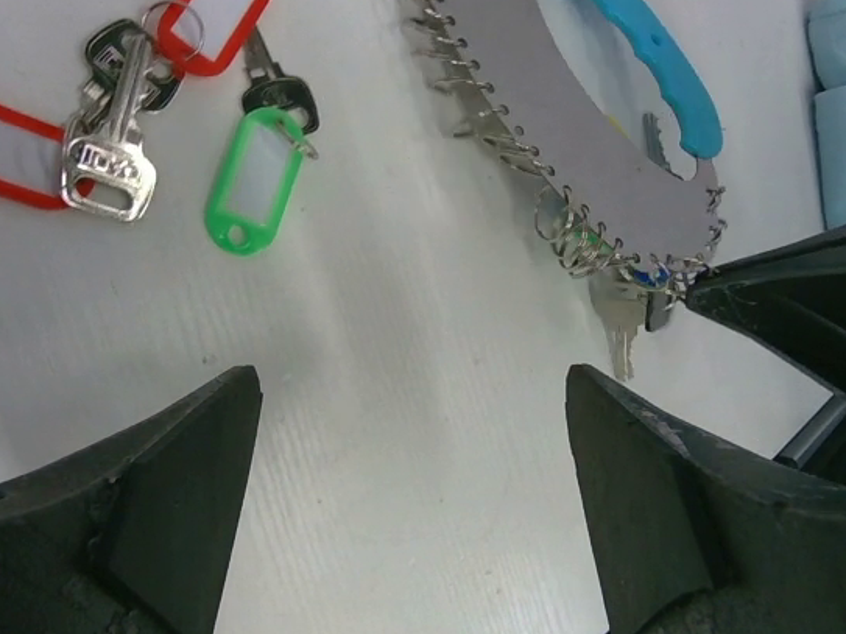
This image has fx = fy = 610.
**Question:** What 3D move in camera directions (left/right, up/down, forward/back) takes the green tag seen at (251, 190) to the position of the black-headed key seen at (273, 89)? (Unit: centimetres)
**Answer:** right: 0.6 centimeters, up: 3.3 centimeters, forward: 0.4 centimeters

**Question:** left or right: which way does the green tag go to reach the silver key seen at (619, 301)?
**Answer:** right

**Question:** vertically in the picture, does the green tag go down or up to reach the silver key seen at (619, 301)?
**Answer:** down

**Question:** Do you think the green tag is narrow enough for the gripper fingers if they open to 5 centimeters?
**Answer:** yes

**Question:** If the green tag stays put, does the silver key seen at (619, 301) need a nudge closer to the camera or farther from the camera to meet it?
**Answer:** closer

